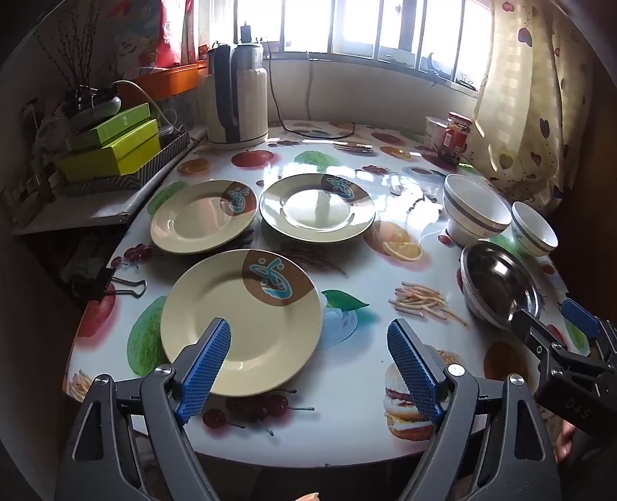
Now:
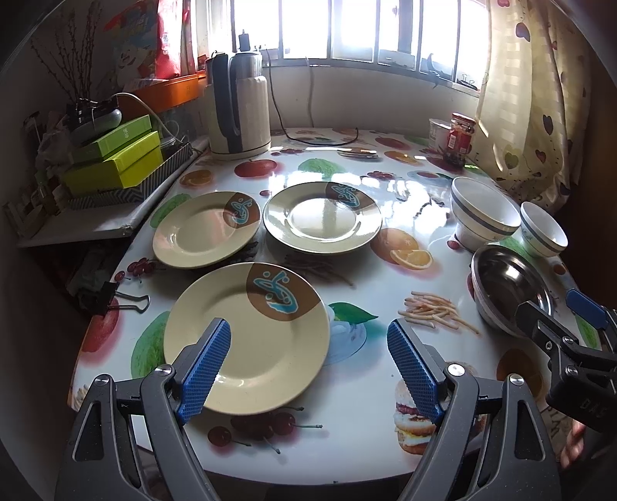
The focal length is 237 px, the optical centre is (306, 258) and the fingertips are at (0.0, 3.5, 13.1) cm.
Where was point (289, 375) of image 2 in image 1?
[282, 358]
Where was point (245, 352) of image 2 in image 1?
[240, 335]
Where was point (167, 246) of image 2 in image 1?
[165, 232]
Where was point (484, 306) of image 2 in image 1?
[472, 299]
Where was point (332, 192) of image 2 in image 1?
[327, 184]
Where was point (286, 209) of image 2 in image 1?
[282, 199]
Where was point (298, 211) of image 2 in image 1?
[293, 201]
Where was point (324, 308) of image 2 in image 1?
[317, 295]
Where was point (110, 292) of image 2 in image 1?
[106, 277]
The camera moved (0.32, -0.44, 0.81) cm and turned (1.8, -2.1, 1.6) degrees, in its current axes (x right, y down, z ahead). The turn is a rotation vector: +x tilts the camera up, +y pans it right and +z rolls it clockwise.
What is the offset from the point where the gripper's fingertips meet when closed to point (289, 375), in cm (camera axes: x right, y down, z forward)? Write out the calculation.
Match in image 1: (282, 358)
Lens distortion: small
With the camera's turn undone = (282, 358) rotated by (-1.8, 2.1, -1.6) degrees = (293, 367)
Parallax in y = 367 - 375 = -8 px, too small to triangulate
Depth ≈ 16.6 cm
Right of the camera ≈ -1.3 cm
Down from the camera ≈ 9.0 cm
Offset = (right, down, depth) - fingertips = (-1.3, 9.0, 16.6) - (0.0, 3.5, 13.1) = (-1.3, 5.5, 3.5) cm
Between the fingers? no
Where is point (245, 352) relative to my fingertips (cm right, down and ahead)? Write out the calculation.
Match in image 1: (240, 335)
Lens distortion: small
With the camera's turn undone = (240, 335) rotated by (-1.8, 2.1, -1.6) degrees = (251, 344)
Parallax in y = 344 - 352 = -8 px, too small to triangulate
Depth ≈ 18.4 cm
Right of the camera ≈ -5.2 cm
Down from the camera ≈ 7.9 cm
Offset = (right, down, depth) - fingertips = (-5.2, 7.9, 18.4) - (0.0, 3.5, 13.1) = (-5.2, 4.4, 5.3) cm
Between the fingers? no
